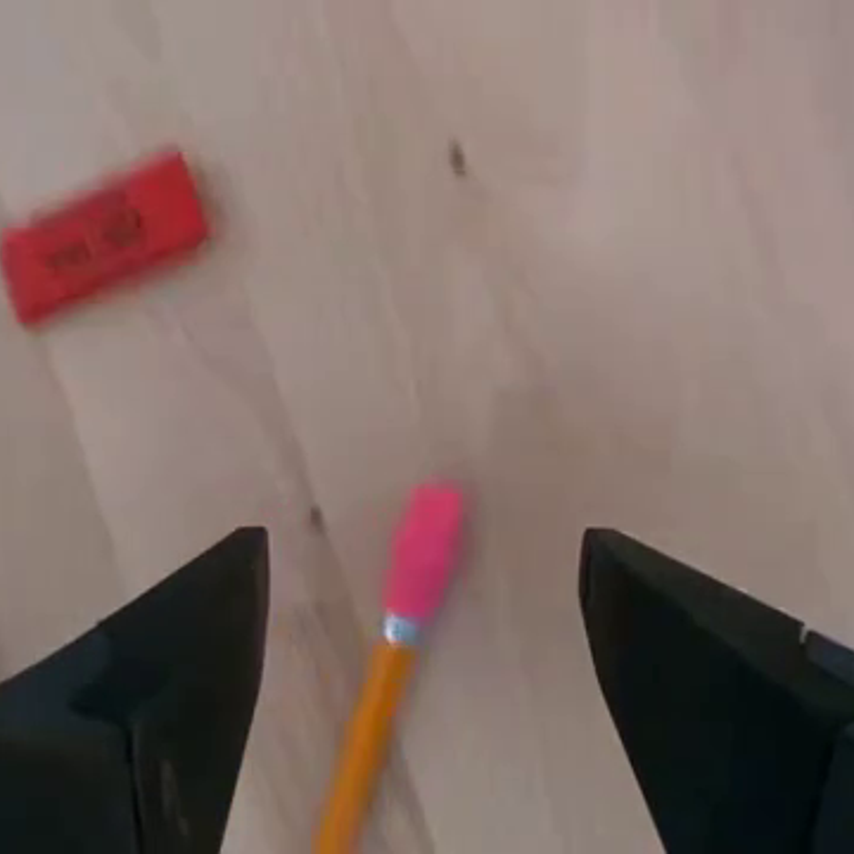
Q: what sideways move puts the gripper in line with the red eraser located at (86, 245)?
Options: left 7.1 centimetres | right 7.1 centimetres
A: left 7.1 centimetres
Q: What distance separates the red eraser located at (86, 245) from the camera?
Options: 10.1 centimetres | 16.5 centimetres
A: 16.5 centimetres
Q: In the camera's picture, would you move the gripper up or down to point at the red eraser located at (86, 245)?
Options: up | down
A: up
